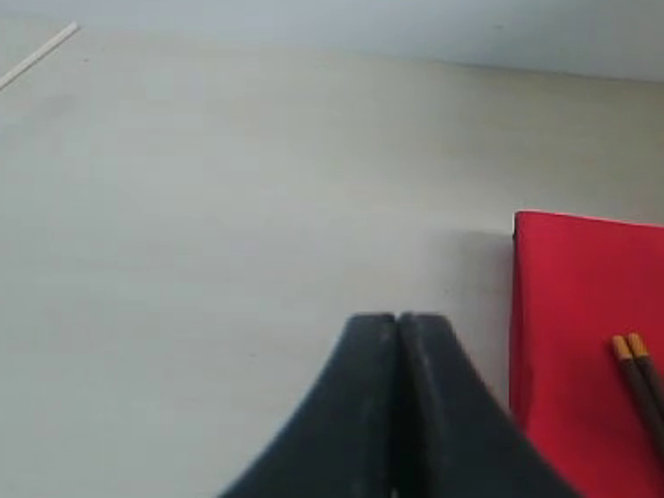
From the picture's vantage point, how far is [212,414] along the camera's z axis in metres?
0.367

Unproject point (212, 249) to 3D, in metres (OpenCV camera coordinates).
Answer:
(-0.061, -0.001, 0.453)

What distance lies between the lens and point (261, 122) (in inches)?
21.92

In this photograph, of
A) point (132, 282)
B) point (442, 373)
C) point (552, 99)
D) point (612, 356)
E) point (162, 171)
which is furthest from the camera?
point (552, 99)

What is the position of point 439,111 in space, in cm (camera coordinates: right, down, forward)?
(7.2, -9.2, 57.2)

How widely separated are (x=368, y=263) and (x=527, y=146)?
6.17 inches

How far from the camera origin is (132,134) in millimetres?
543

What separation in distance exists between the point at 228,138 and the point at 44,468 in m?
0.248

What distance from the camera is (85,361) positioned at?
0.391 metres

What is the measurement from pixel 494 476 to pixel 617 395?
0.962 feet

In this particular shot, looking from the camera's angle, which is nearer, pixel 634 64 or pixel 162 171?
pixel 162 171

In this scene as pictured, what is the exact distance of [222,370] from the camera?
385mm

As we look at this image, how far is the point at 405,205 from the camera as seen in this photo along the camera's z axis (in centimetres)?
48.5

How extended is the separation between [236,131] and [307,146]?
4.9 centimetres

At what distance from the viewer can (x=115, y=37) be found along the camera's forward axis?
2.157 ft

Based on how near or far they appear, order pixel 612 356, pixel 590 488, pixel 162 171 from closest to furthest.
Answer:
pixel 590 488
pixel 612 356
pixel 162 171

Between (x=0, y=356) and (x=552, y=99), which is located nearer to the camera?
(x=0, y=356)

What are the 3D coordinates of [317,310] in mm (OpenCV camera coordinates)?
(-6, 29, 415)

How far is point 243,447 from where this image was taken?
35.3 cm

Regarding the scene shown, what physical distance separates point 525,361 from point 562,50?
0.323m

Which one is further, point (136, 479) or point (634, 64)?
point (634, 64)

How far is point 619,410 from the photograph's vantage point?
346 mm

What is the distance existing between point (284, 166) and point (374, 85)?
12.3 centimetres
